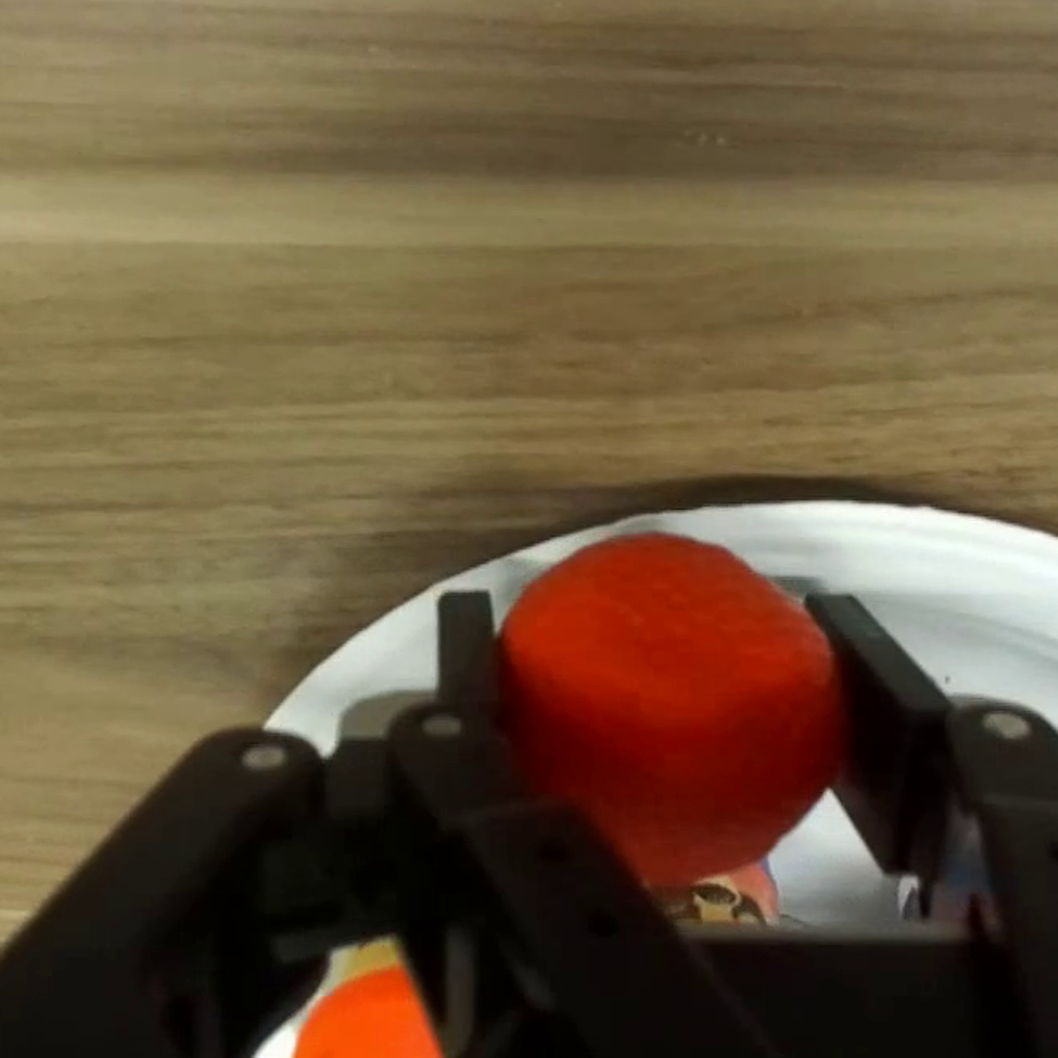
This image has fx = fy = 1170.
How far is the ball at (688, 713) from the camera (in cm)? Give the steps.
Real size ≈ 4.4 cm
Endpoints: (538, 578), (802, 816)
Size in pixels = sqrt((802 - 538)^2 + (816 - 578)^2) = 355 px
Depth = focal length * real size / size in pixels = 1170 * 4.4 / 355 = 14.5 cm
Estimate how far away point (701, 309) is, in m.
0.177
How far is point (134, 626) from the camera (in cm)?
21.7
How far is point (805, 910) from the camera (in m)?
0.236
